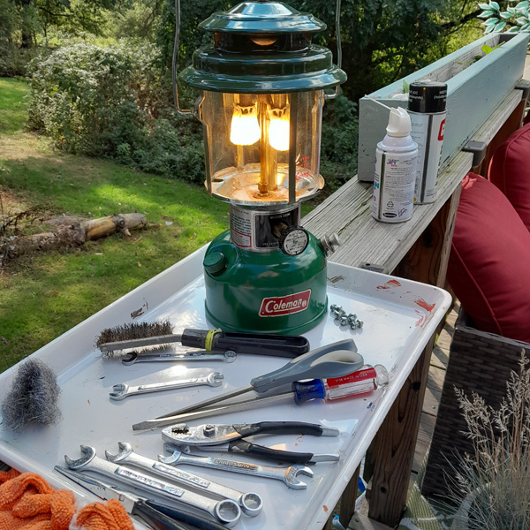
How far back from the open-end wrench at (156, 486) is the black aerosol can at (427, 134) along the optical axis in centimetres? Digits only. 43.9
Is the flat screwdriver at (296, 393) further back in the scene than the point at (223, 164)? no
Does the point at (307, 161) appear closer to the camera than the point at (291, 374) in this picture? no
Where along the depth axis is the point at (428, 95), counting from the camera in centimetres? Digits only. 116.5
